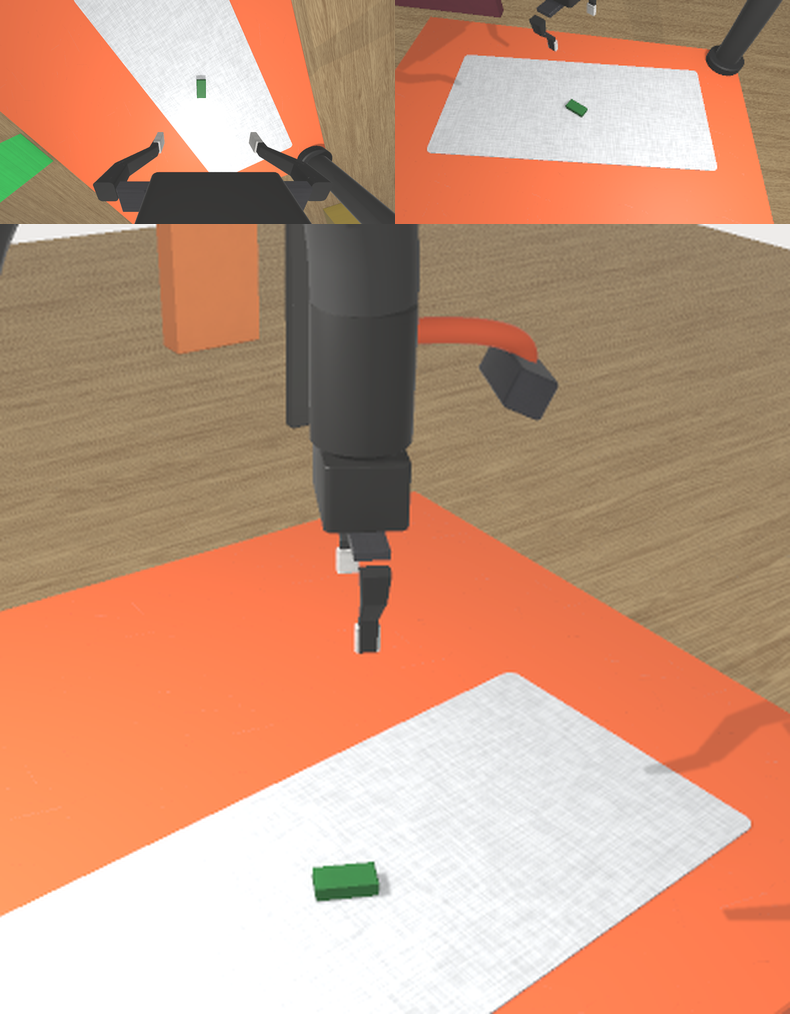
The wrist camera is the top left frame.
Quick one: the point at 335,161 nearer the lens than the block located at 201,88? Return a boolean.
False
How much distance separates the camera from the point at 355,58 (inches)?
39.9 in
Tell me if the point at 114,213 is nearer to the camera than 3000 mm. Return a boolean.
True
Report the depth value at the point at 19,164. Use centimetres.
111.7 cm
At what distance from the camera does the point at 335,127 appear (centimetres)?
122.8 cm
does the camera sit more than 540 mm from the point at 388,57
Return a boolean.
True
